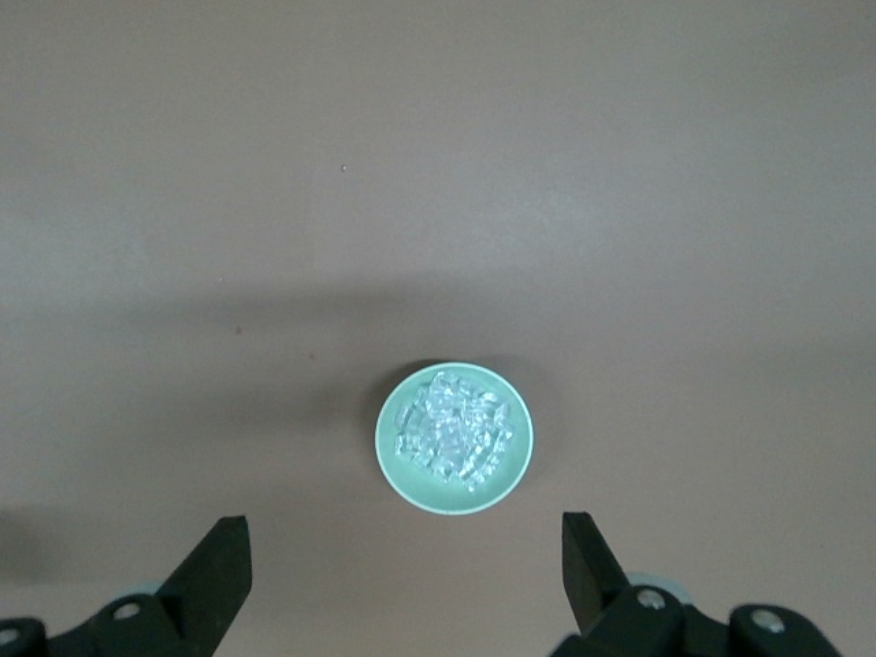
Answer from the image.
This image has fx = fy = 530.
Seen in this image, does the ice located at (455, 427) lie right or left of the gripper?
right
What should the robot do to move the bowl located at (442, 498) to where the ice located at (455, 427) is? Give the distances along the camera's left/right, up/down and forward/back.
right by 1.1 cm / up by 6.4 cm / forward by 0.2 cm
